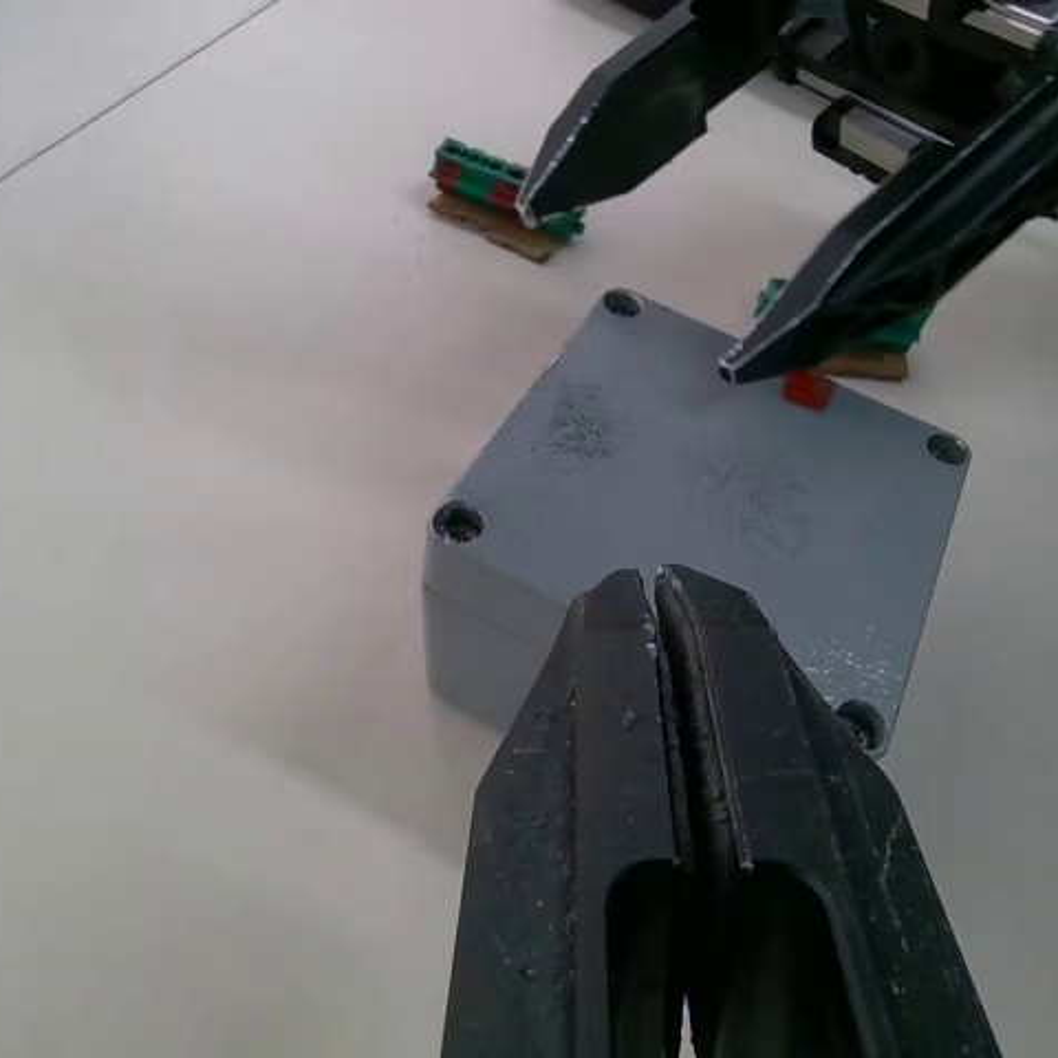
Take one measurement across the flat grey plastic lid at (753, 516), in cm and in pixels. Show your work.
Physical span ~ 6.8 cm
Endpoints: (511, 413), (931, 593)
Span in pixels = sqrt((931 - 511)**2 + (593 - 413)**2) = 457 px
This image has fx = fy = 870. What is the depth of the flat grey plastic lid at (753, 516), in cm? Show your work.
Depth = focal length * physical span / span in pixels = 870 * 6.8 / 457 = 12.9 cm
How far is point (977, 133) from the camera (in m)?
0.14
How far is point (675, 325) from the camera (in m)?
0.14
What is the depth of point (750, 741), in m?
0.06
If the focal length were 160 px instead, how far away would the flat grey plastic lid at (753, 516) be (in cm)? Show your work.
Depth = focal length * physical span / span in pixels = 160 * 6.8 / 457 = 2.4 cm
